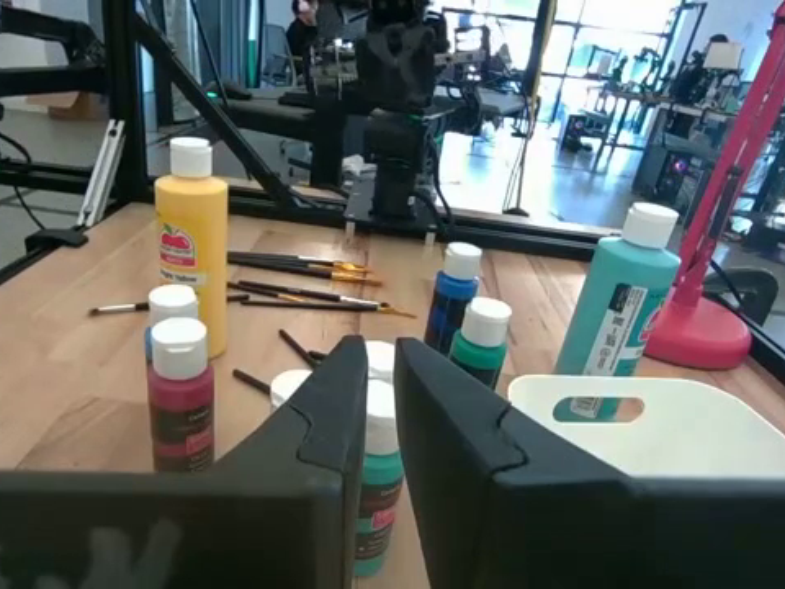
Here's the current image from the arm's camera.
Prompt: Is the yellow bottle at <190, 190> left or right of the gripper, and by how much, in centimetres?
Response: left: 10.9 centimetres

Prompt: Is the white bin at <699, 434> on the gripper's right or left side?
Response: right

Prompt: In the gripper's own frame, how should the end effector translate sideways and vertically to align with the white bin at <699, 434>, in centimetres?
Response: right: 20.1 centimetres and down: 12.9 centimetres

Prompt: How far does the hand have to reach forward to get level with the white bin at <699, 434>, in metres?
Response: around 0.166 metres

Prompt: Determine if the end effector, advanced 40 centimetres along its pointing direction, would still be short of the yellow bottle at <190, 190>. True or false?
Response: false

